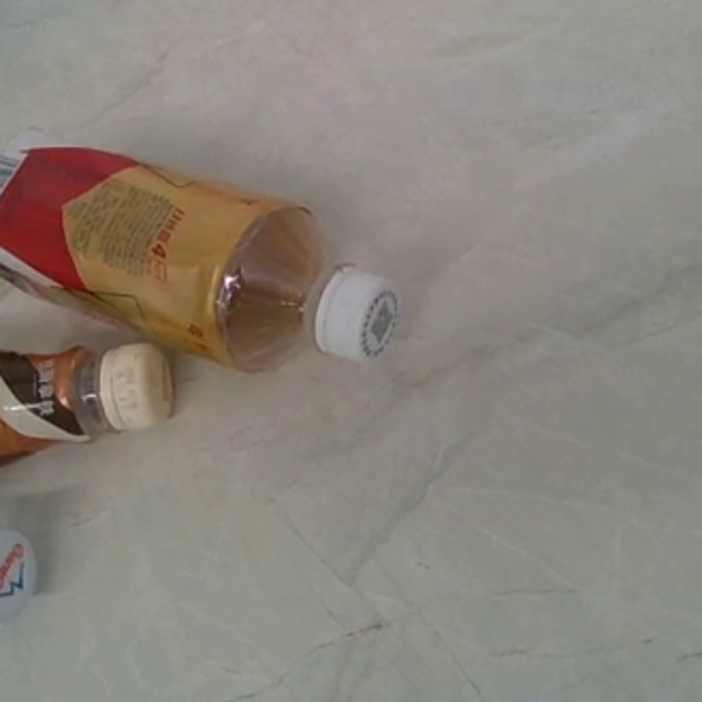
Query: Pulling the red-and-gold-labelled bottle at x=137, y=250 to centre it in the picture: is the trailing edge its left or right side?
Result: Left
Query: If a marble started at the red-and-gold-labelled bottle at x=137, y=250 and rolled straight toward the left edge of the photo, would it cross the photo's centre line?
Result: No
